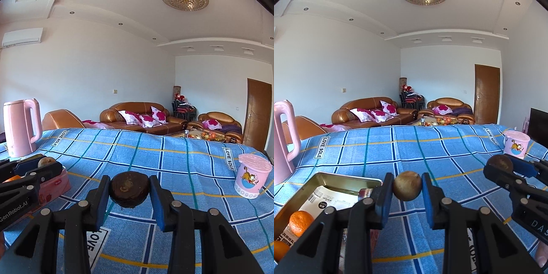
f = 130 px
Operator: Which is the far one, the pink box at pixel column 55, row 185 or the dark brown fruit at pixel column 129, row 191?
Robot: the pink box
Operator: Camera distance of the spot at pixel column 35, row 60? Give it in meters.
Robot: about 1.41 meters
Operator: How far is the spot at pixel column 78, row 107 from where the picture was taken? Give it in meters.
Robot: about 2.26 meters
